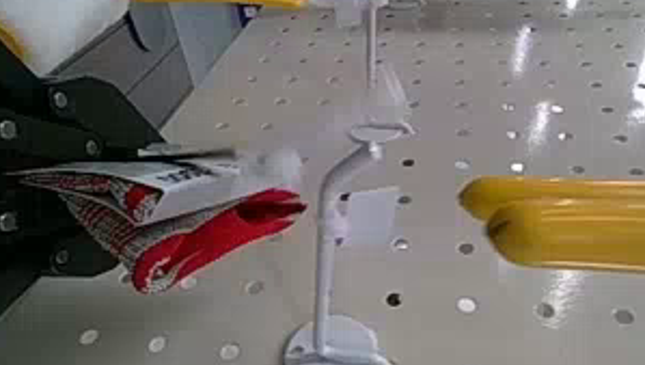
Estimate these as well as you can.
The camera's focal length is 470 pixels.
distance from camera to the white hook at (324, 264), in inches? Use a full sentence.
The estimated depth of the white hook at (324, 264) from the camera is 5 in.
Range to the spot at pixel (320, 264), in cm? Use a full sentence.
Along the camera's viewing axis, the spot at pixel (320, 264) is 13 cm out.
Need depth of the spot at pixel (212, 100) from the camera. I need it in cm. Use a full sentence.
The range from the camera to the spot at pixel (212, 100) is 32 cm.
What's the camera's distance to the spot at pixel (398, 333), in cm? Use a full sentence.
The spot at pixel (398, 333) sits 17 cm from the camera.
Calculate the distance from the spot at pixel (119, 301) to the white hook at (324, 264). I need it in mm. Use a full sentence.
The white hook at (324, 264) lies at a distance from the spot at pixel (119, 301) of about 116 mm.
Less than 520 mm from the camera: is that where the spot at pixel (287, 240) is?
yes
